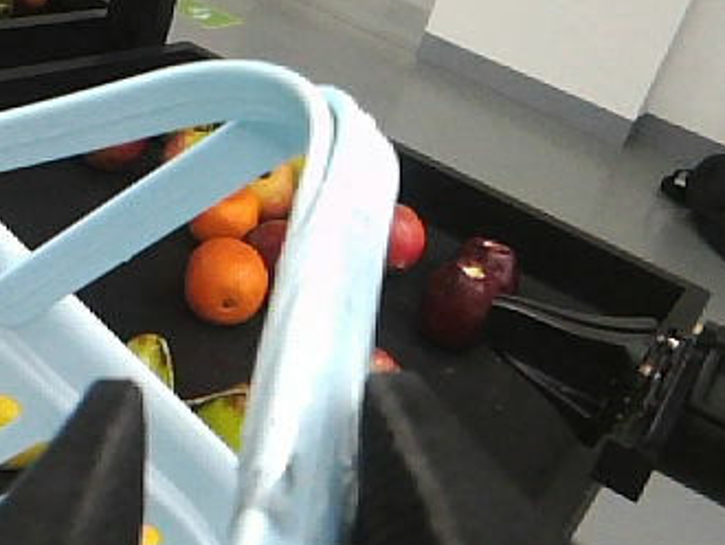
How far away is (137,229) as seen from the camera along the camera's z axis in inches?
8.44

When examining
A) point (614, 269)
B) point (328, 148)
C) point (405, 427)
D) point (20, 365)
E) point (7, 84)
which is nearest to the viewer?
point (405, 427)

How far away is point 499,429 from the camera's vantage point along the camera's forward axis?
990mm

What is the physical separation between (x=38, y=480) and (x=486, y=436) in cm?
89.6

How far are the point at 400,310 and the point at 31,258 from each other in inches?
35.13

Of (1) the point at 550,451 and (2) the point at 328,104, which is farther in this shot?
(1) the point at 550,451

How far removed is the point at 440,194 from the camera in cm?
131.7

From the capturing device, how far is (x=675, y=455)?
1.571 feet

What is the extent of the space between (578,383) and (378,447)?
1.343 ft

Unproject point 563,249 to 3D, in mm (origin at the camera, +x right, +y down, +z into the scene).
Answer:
(228, -28, 1275)

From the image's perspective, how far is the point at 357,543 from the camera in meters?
0.12

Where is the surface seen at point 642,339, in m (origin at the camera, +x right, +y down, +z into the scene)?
(0.121, 0.028, 0.495)

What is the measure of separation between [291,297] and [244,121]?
63mm

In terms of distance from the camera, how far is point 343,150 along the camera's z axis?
16.5cm

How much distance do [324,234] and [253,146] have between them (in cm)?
5.3

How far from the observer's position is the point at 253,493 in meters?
0.11

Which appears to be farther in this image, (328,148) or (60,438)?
(328,148)

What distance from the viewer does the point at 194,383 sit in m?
0.88

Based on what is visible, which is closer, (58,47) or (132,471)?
(132,471)

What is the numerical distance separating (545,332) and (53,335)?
0.31m

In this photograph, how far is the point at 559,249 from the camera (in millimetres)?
1276

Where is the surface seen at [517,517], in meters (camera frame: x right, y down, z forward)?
(0.012, 0.020, 0.091)

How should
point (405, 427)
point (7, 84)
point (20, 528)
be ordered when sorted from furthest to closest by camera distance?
point (7, 84) > point (405, 427) > point (20, 528)
